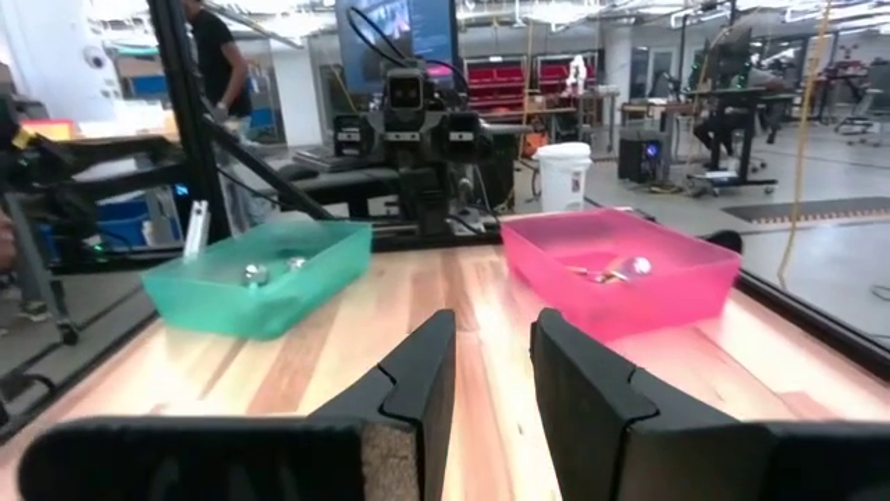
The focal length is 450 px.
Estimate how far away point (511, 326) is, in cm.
49.0
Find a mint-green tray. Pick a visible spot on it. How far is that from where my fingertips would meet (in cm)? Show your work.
Where the fingertips would meet: at (493, 330), depth ≈ 10.9 cm
Mint-green tray: at (202, 297), depth ≈ 50.2 cm
Ahead = object depth - fingertip depth = 50.2 - 10.9 = 39.3 cm
Right of the fingertips ≈ -28.7 cm
Down from the fingertips ≈ 3.0 cm
Total distance = sqrt(ahead^2 + right^2 + down^2) = sqrt(39.3^2 + (-28.7)^2 + 3.0^2) = 48.8 cm
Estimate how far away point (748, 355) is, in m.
0.408
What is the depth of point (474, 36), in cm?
451.9
